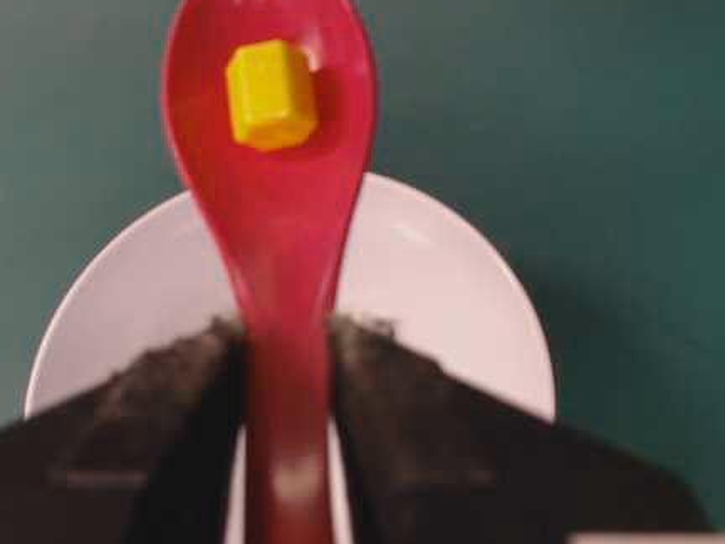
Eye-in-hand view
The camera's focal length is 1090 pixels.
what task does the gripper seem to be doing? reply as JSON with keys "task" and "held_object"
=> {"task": "carrying a yellow block in a spoon near a white dish", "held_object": "red spoon"}
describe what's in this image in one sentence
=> A dark two-fingered gripper holds a red spoon with a small yellow block in it, above a round white dish on a green surface.
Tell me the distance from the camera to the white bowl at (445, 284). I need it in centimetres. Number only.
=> 34.0
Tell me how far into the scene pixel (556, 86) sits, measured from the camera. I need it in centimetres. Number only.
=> 41.1
